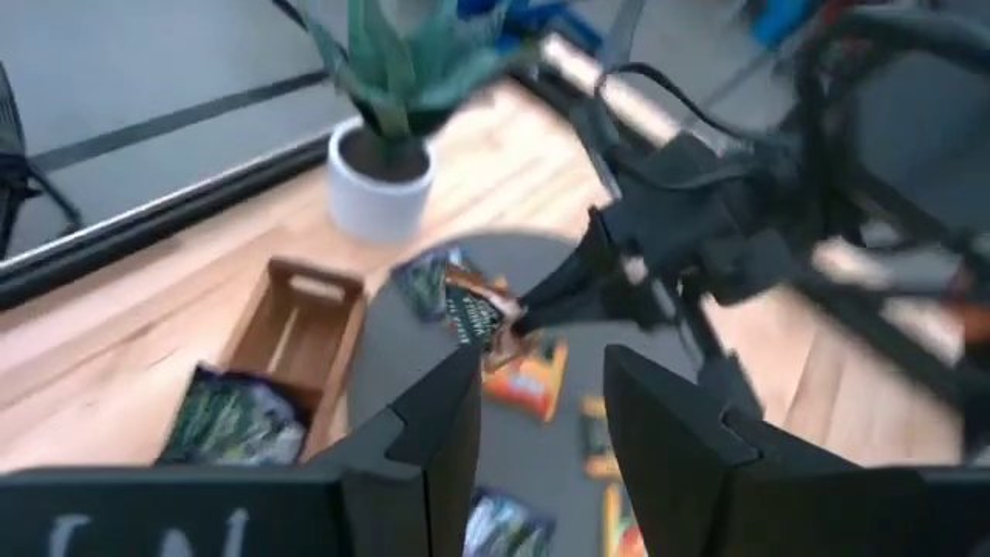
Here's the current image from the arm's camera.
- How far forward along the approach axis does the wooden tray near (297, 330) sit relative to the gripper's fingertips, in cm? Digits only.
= 25.7
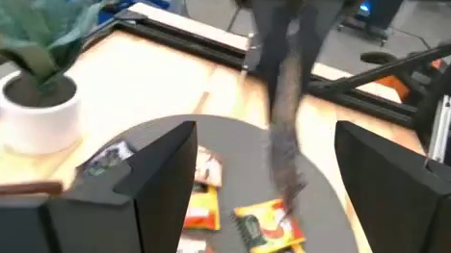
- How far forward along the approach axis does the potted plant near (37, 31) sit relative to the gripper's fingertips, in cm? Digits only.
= 22.3
